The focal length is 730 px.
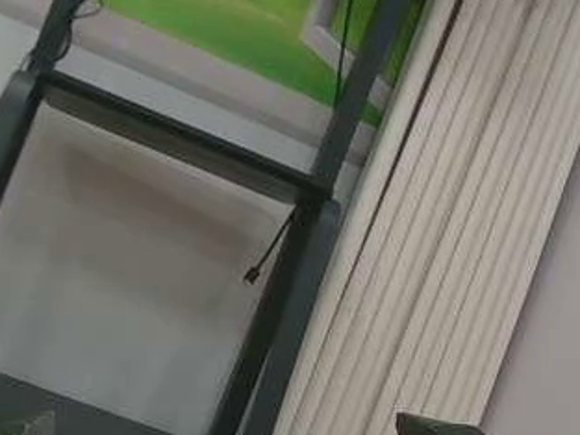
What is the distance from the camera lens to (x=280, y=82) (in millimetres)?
1421

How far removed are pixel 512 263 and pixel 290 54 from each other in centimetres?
57.2

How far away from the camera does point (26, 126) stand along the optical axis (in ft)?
3.850

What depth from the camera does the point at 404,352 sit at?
1.343 metres

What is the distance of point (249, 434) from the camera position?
107.4 centimetres

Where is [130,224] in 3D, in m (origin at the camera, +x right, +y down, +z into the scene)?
(-0.299, 0.014, 1.342)

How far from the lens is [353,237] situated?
133.2cm

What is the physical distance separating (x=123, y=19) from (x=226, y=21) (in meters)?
0.195

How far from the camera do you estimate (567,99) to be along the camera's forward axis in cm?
143.0

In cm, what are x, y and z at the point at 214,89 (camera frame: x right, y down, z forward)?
(-14.6, -24.1, 138.4)

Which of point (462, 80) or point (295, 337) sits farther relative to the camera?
point (462, 80)

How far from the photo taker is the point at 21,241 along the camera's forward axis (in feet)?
4.216

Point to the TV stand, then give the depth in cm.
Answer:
[73,276], 131.3 cm

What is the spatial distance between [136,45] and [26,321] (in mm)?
552

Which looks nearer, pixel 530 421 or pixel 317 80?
pixel 530 421

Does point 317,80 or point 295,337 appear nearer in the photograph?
point 295,337

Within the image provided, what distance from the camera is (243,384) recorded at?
50.02 inches

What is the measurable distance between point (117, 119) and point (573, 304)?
2.777ft
